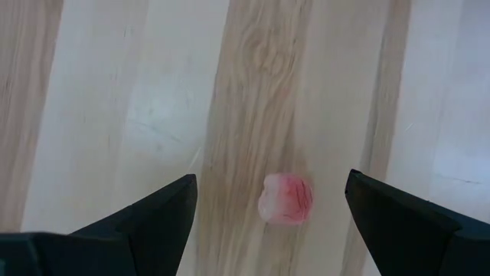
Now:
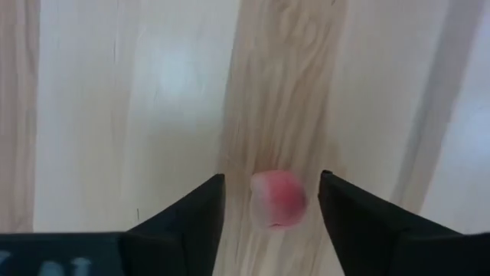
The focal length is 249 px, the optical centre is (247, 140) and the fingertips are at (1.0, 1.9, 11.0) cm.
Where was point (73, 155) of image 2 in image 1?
[68, 160]
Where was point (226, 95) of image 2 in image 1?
[210, 110]
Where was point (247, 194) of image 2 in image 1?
[227, 198]
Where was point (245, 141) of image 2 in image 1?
[226, 149]
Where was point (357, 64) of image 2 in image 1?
[316, 88]
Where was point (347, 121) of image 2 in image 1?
[311, 134]
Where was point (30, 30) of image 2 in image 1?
[46, 50]
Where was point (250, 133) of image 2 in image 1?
[231, 142]
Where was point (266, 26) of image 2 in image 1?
[242, 58]
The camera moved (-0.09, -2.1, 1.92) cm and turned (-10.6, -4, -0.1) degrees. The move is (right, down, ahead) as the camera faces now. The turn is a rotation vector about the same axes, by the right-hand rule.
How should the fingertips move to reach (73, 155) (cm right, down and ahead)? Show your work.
Same point in image 1: (68, 160)
Lens distortion: small
With the camera's turn undone = (68, 160) rotated by (10.6, 4, 0.1) degrees = (93, 114)
Shift in y = 114 - 155 = -41 px
Pixels from centre = 114 - 140 = -26 px
Depth = (focal length * move down - pixels from centre * move ahead) / shift = (249 * (-2.1) - (-26) * 1.92) / (-41) = (-522.9 - (-49.92)) / (-41) = -472.98 / (-41) = 11.5 cm
Right of the camera: about -8.2 cm
Down from the camera: about 0.7 cm
Offset = (right, down, depth) - fingertips = (-8.2, 0.7, 11.5) - (1.0, 1.9, 11.0) = (-9.2, -1.2, 0.5) cm
Between the fingers? no
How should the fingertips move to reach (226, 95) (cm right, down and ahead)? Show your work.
Same point in image 1: (210, 110)
Lens distortion: small
With the camera's turn undone = (210, 110) rotated by (10.6, 4, 0.1) degrees = (227, 62)
Shift in y = 62 - 95 = -33 px
Pixels from centre = 62 - 140 = -78 px
Depth = (focal length * move down - pixels from centre * move ahead) / shift = (249 * (-2.1) - (-78) * 1.92) / (-33) = (-522.9 - (-149.76)) / (-33) = -373.14 / (-33) = 11.3 cm
Right of the camera = (x - centre x) * depth / focal length = (226 - 247) * 11.3 / 249 = -1.0 cm
Down from the camera = (y - centre y) * depth / focal length = (95 - 140) * 11.3 / 249 = -2.0 cm
Offset = (right, down, depth) - fingertips = (-1.0, -2.0, 11.3) - (1.0, 1.9, 11.0) = (-2.0, -3.9, 0.3) cm
Between the fingers? no
